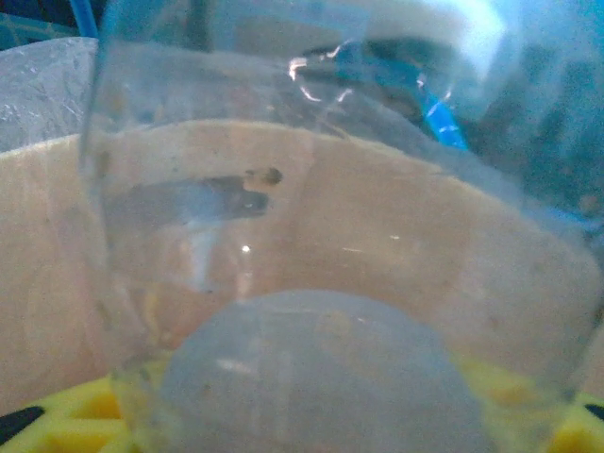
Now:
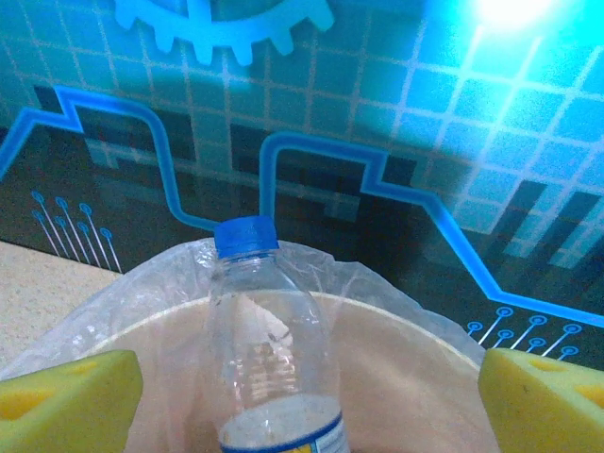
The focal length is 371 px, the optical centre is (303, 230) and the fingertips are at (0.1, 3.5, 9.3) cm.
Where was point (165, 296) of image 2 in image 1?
[49, 113]
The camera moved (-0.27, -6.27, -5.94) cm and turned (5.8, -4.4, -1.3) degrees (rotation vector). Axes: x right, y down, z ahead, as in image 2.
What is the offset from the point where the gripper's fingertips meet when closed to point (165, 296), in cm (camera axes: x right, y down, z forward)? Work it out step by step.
Match in image 1: (49, 113)
Lens distortion: small
Corrected for the turn = (49, 113) rotated by (-5.8, 4.4, 1.3) degrees = (97, 153)
Parallax in y = 153 - 296 = -143 px
Pixels from centre = 153 - 230 = -77 px
Depth = (focal length * move down - pixels from centre * move ahead) / parallax = (371 * (-6.27) - (-77) * (-5.94)) / (-143) = (-2326.17 - 457.38) / (-143) = -2783.55 / (-143) = 19.5 cm
Right of the camera = (x - centre x) * depth / focal length = (165 - 303) * 19.5 / 371 = -7.3 cm
Down from the camera = (y - centre y) * depth / focal length = (296 - 230) * 19.5 / 371 = 3.5 cm
Offset = (right, down, depth) - fingertips = (-7.3, 3.5, 19.5) - (0.1, 3.5, 9.3) = (-7.4, 0.0, 10.2) cm
Between the fingers? no
